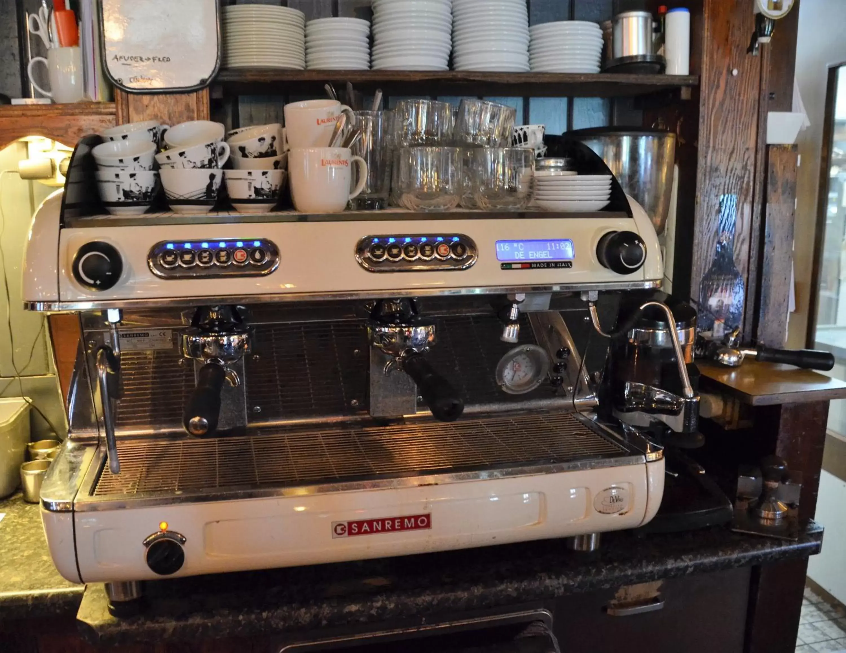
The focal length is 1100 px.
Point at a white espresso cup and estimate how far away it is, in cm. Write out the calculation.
Location: (324, 178)
Endpoints: (290, 183), (366, 172)
Size in pixels = sqrt((366 - 290)^2 + (183 - 172)^2) = 77 px
Physical size: about 9.9 cm
Distance from the camera = focal length * physical size / size in pixels = 1100 * 9.9 / 77 = 141.4 cm
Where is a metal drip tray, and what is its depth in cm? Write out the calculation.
Location: (358, 455)
Endpoints: (100, 476), (641, 455)
Size in pixels = sqrt((641 - 100)^2 + (476 - 455)^2) = 541 px
Physical size: about 69.8 cm
Distance from the camera = focal length * physical size / size in pixels = 1100 * 69.8 / 541 = 141.9 cm
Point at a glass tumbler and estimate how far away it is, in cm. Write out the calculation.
Location: (375, 157)
Endpoints: (372, 209), (376, 111)
Size in pixels = sqrt((376 - 372)^2 + (209 - 111)^2) = 98 px
Physical size: about 13.8 cm
Distance from the camera = focal length * physical size / size in pixels = 1100 * 13.8 / 98 = 154.9 cm
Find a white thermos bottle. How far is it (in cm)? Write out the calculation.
Location: (678, 41)
Endpoints: (678, 8), (678, 74)
Size in pixels = 74 - 8 = 66 px
Physical size: about 10.5 cm
Distance from the camera = focal length * physical size / size in pixels = 1100 * 10.5 / 66 = 175.0 cm
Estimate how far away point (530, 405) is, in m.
1.56
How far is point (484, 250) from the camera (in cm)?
139.1
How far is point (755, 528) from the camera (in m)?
1.54
